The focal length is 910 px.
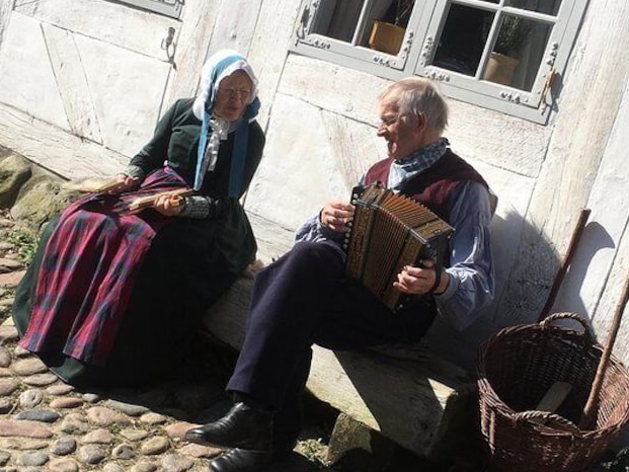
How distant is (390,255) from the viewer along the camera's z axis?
11.3ft

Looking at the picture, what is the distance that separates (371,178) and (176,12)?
223cm

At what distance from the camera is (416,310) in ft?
12.0

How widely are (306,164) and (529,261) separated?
1377 mm

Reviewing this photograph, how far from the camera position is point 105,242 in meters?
4.11

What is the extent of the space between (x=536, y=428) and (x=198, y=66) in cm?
320

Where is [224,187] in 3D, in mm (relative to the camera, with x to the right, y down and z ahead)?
(-429, -229, 4347)

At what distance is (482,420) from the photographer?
3.38 m

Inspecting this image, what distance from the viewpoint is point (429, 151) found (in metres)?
3.76

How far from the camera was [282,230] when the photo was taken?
16.2 ft

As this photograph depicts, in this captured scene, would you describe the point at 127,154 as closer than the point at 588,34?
No

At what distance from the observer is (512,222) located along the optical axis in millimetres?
4073

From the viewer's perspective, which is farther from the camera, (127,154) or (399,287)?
(127,154)

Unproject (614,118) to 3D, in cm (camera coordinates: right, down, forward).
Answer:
(126, -50, 381)

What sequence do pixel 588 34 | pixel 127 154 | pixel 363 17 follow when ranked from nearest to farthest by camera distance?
pixel 588 34 < pixel 363 17 < pixel 127 154

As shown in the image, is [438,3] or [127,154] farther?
[127,154]

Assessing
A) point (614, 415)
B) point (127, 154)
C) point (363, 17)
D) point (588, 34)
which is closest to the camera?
point (614, 415)

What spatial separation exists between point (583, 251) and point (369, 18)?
1.73m

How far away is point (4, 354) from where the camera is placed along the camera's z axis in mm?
4168

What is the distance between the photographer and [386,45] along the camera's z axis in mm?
4678

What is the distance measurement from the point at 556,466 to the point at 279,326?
1114mm

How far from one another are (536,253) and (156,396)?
1806 mm

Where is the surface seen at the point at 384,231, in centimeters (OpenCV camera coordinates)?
(26, -2, 344)
